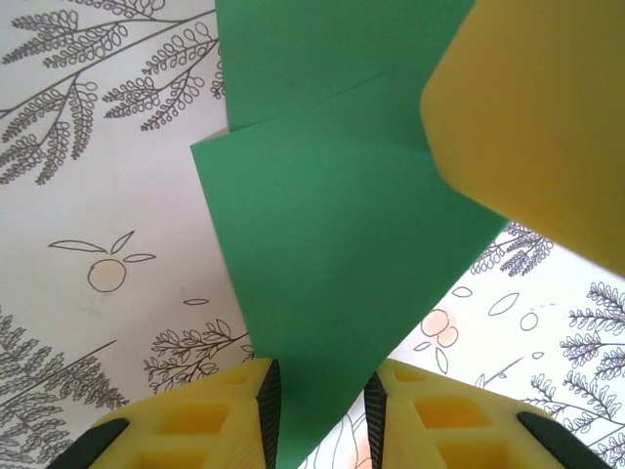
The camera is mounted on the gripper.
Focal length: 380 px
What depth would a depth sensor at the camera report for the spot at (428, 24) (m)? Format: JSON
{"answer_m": 0.094}
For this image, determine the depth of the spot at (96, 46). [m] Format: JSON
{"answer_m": 0.084}
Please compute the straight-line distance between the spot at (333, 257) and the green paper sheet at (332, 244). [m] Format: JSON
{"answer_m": 0.003}
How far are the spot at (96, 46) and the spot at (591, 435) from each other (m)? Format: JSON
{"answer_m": 0.184}
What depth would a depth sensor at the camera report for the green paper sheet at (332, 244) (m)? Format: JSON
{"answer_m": 0.095}
